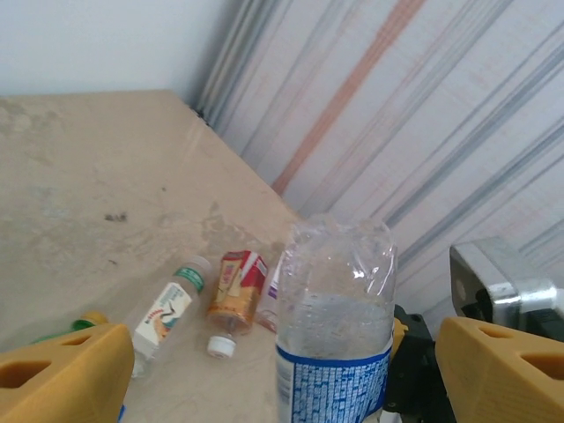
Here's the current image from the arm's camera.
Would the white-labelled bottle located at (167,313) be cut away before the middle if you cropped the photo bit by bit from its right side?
no
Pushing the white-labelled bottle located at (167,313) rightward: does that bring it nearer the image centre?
yes
